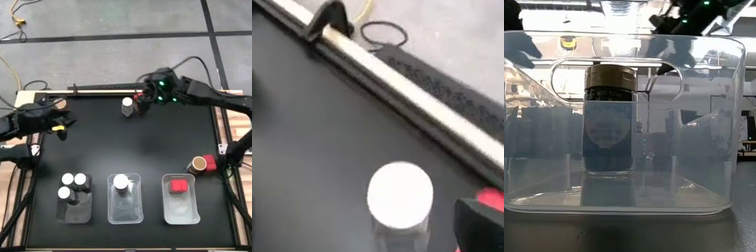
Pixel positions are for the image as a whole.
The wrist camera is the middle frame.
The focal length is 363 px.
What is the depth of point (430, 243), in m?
0.337
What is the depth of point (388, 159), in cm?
38.9
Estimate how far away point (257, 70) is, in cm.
50.0
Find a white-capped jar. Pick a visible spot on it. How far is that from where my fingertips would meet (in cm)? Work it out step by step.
Where the fingertips would meet: at (361, 211), depth ≈ 10.9 cm
White-capped jar: at (399, 212), depth ≈ 24.6 cm
Forward = object depth − fingertip depth = 24.6 − 10.9 = 13.7 cm
Right of the fingertips ≈ 3.9 cm
Down from the fingertips ≈ 2.4 cm
Straight-line distance = √(forward² + right² + down²) = √(13.7² + 3.9² + 2.4²) = 14.4 cm
